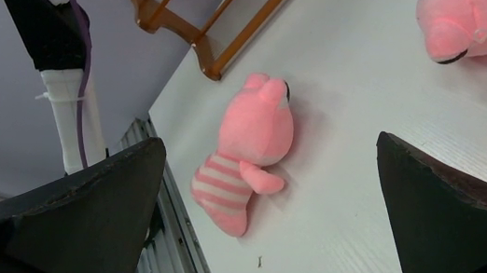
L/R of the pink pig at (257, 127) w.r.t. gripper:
left
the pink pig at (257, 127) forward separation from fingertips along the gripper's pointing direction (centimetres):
16.2
